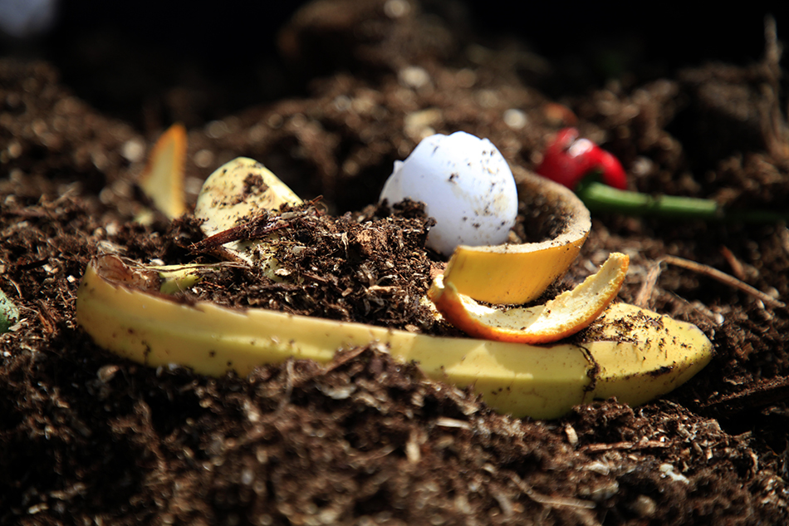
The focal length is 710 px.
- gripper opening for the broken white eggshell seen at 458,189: 4.0 centimetres
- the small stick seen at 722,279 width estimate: 0.3 centimetres
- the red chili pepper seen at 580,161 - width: 2.2 centimetres
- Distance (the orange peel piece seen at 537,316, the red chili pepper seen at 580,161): 11.4 centimetres
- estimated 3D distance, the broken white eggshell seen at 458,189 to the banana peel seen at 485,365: 6.1 centimetres
